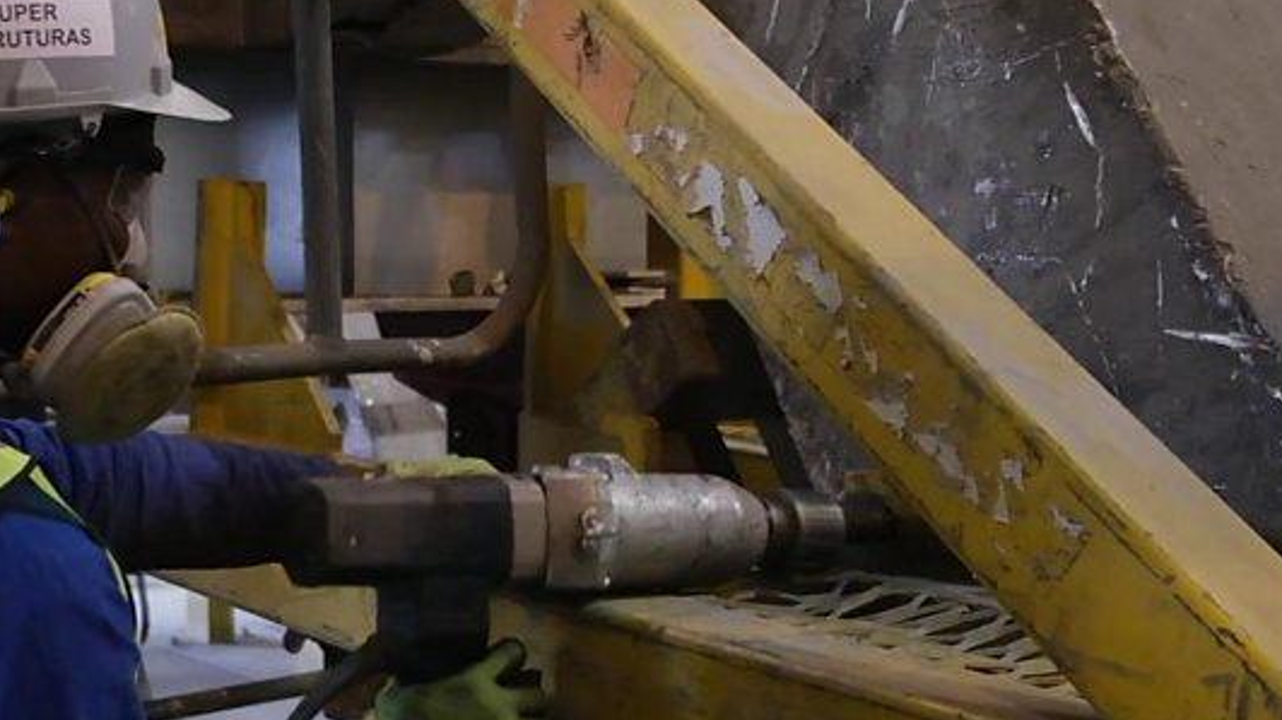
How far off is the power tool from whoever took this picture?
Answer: About 1.68 m
